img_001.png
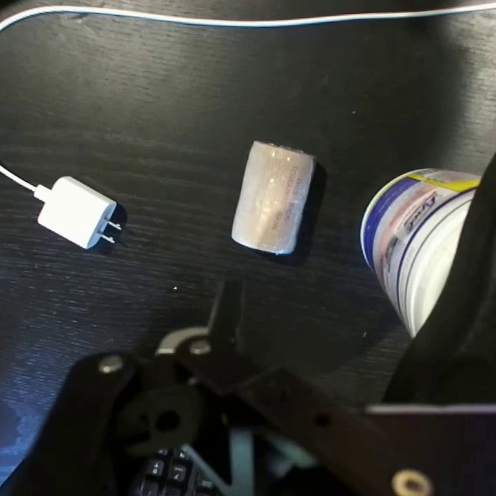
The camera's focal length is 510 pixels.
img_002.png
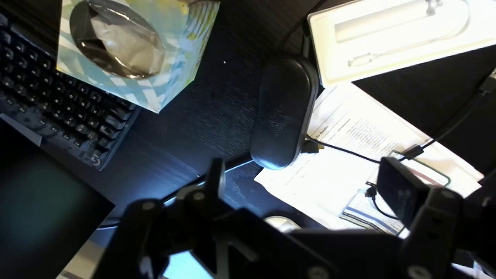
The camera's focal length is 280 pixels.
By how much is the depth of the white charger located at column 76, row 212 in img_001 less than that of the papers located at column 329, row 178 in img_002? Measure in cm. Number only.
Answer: 7.8
